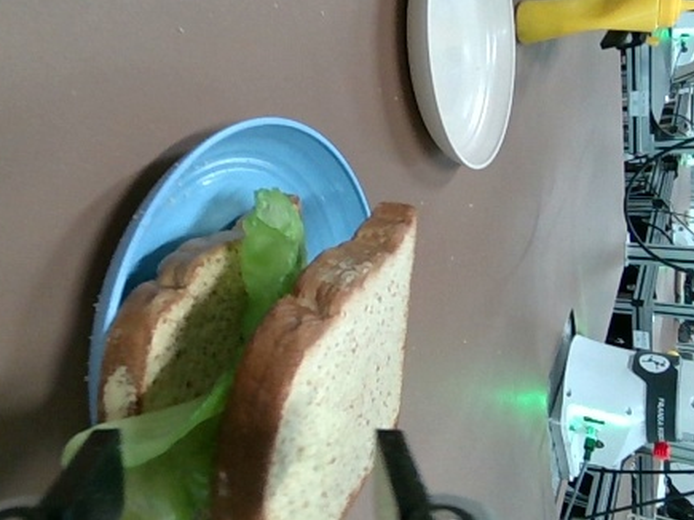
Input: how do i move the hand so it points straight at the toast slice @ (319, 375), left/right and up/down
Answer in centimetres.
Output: right by 2.0, up by 1.2
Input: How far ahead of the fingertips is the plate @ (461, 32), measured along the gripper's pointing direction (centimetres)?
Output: 37.1
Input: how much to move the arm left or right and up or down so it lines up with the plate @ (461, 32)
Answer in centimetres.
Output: right by 15.6, up by 19.0
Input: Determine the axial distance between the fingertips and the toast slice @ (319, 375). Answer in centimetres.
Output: 2.9
